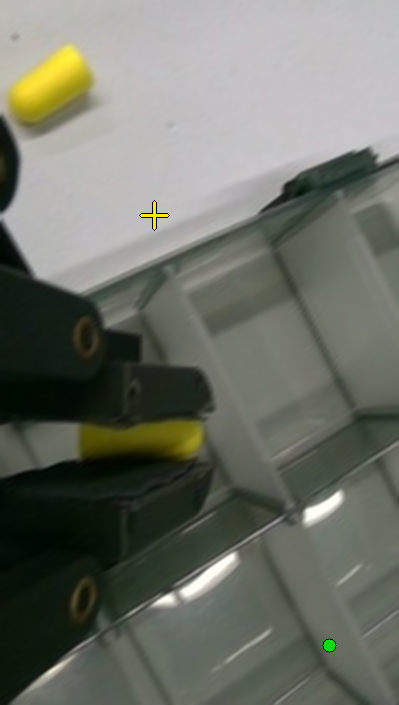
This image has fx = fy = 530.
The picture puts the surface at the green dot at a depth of 6 inches.
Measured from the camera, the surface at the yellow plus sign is 7 inches away.
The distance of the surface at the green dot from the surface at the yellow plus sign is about 5 inches.
